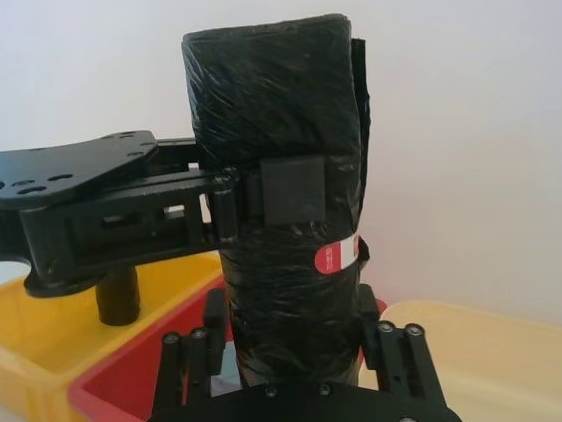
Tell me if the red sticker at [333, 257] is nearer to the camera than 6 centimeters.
no

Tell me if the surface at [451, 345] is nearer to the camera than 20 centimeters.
no

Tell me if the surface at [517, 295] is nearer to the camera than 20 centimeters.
no

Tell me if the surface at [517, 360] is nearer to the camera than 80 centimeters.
yes

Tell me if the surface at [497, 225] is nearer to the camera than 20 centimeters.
no

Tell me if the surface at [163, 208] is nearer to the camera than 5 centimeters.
no

